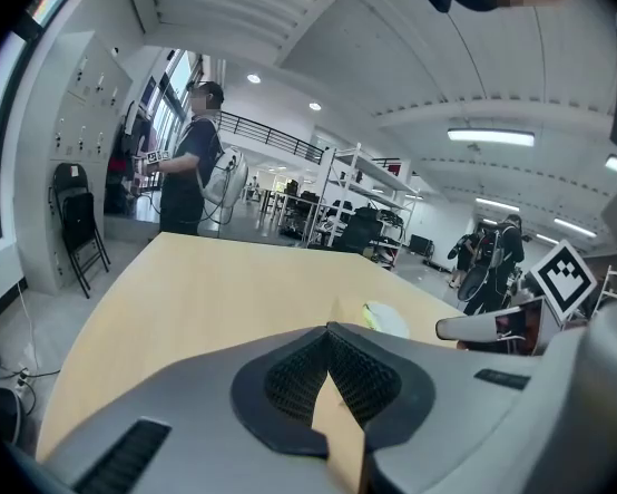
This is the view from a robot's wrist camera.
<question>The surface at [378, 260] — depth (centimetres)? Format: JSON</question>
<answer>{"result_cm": 311.0}</answer>
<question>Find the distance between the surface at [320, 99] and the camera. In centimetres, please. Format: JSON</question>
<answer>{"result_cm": 200.0}</answer>
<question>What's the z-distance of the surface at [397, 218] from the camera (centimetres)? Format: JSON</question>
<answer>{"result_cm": 292.0}</answer>
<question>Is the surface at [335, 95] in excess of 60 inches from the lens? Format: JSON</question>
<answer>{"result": true}</answer>
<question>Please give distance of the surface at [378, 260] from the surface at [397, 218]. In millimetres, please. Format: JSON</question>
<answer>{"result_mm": 902}</answer>
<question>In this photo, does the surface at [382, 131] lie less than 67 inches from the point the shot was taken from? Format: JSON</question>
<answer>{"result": false}</answer>
